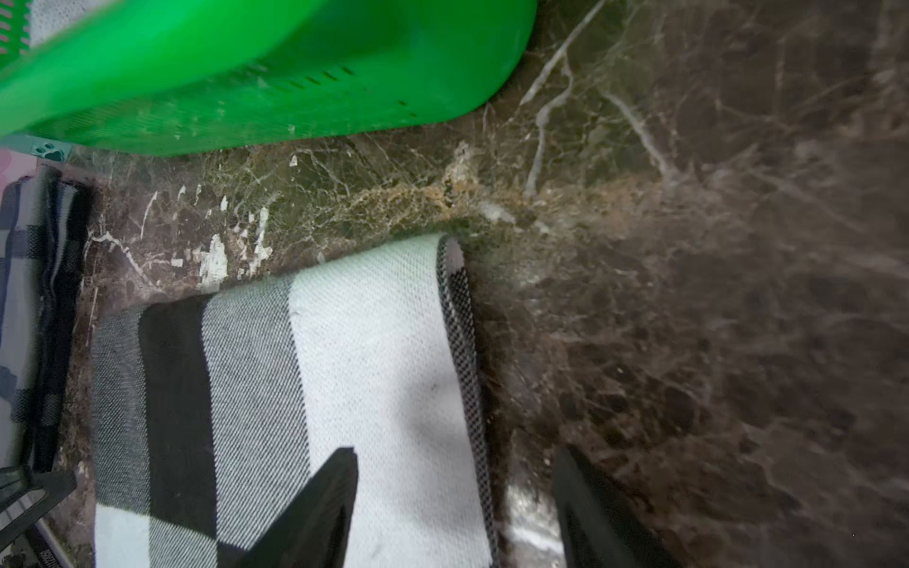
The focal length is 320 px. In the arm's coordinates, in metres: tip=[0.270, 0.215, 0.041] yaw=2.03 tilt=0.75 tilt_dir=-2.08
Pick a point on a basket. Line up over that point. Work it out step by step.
Basket: pixel (168, 77)
Spot straight below the gripper: (471, 452)
Gap right in the image ≈ -0.028 m
Gap up in the image ≈ 0.082 m
Image right, in the arm's axes = (cos(yaw), sin(yaw)) = (cos(2.03), sin(2.03)) = (-0.443, 0.896)
Image up, in the arm's axes = (-sin(yaw), cos(yaw)) = (-0.896, -0.443)
Move = gap right × image right + gap up × image up = -0.028 × (-0.443, 0.896) + 0.082 × (-0.896, -0.443) = (-0.061, -0.061) m
Target = tip + move = (0.270, 0.215) + (-0.061, -0.061) = (0.209, 0.154) m
Length of the move = √((-0.061)² + (-0.061)²) = 0.086 m
Lined up before moving (within 0.02 m)? 0.086 ≥ 0.02, so no
